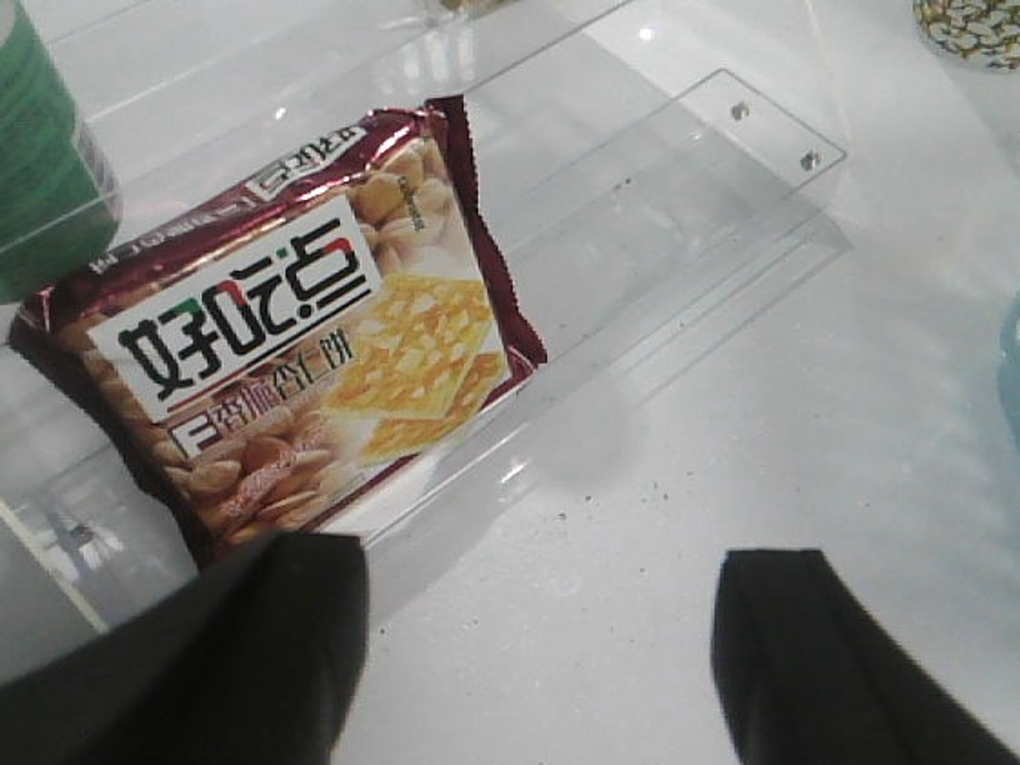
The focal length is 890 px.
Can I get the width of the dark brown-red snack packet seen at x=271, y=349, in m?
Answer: 0.135 meters
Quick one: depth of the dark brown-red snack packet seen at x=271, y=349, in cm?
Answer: 26.9 centimeters
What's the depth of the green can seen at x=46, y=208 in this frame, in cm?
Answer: 25.3 centimeters
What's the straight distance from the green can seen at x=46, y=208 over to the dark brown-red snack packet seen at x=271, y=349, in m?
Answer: 0.071 meters
